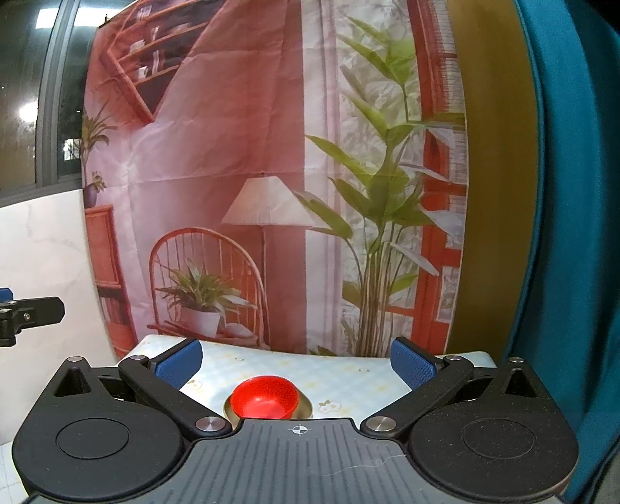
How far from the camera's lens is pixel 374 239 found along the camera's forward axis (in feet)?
2.246

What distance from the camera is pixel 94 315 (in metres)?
1.097

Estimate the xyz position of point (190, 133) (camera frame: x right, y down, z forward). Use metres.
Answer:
(-0.297, -0.382, 0.703)

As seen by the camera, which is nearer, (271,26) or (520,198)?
(271,26)

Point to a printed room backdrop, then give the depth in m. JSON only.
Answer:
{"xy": [271, 174], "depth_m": 0.693}

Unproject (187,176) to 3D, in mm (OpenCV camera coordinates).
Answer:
(-310, -266, 746)

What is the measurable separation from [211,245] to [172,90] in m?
0.487

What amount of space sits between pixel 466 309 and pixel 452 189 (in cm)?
32.1

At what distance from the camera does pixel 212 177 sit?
73.1 centimetres

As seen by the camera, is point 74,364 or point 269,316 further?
point 269,316

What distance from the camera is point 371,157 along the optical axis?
627mm

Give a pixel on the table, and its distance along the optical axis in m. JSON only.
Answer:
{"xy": [348, 372], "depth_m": 0.659}

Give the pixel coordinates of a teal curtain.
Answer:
(573, 232)

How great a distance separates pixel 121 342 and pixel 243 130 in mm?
967

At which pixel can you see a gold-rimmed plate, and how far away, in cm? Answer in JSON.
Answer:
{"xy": [305, 406], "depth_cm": 49.2}

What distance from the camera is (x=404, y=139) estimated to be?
0.593 m

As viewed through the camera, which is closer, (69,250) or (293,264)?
(293,264)

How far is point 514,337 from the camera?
679mm

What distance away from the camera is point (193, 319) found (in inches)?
35.03

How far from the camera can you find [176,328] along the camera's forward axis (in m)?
0.924

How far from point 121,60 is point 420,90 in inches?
37.35
